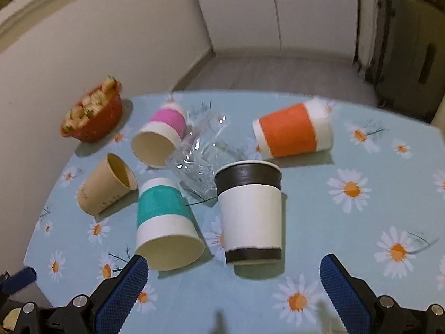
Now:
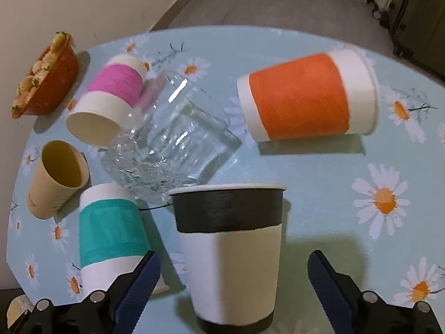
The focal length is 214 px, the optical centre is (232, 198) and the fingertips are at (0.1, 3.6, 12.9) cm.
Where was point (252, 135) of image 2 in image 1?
[262, 154]
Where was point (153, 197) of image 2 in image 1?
[198, 187]
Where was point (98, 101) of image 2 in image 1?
[161, 128]
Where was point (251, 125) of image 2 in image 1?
[261, 147]
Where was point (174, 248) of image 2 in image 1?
[206, 229]
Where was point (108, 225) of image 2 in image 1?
[167, 198]
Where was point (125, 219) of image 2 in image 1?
[178, 198]
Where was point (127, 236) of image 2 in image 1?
[179, 206]
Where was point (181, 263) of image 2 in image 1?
[211, 239]
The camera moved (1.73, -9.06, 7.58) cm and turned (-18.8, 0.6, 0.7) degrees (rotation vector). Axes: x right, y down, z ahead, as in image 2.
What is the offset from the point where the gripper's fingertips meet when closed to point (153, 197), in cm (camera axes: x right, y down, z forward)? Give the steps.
Same point in image 1: (198, 187)
Lens distortion: small
With the camera's turn undone = (198, 187) rotated by (18.8, -0.6, -0.7) degrees = (192, 113)
Shift in y = 113 − 197 = -84 px
Pixels from centre = 113 − 198 = -85 px
Depth = (focal length × move down − pixels from centre × move ahead) ÷ shift = (214 × (-9.06) − (-85) × 7.58) ÷ (-84) = (-1938.84 − (-644.3)) ÷ (-84) = -1294.54 ÷ (-84) = 15.4 cm
Right of the camera ≈ -6.0 cm
Down from the camera ≈ -0.1 cm
From the fingertips = (right, down, depth) − fingertips = (-6.0, -0.1, 15.4) − (0.1, 3.6, 12.9) = (-6.1, -3.7, 2.5) cm
Between the fingers? no
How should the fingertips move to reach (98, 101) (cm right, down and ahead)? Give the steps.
Same point in image 1: (161, 128)
Lens distortion: too large to triangulate
Depth ≈ 14.6 cm
Right of the camera ≈ -11.7 cm
Down from the camera ≈ -8.6 cm
From the fingertips = (right, down, depth) − fingertips = (-11.7, -8.6, 14.6) − (0.1, 3.6, 12.9) = (-11.8, -12.2, 1.7) cm
Between the fingers? no
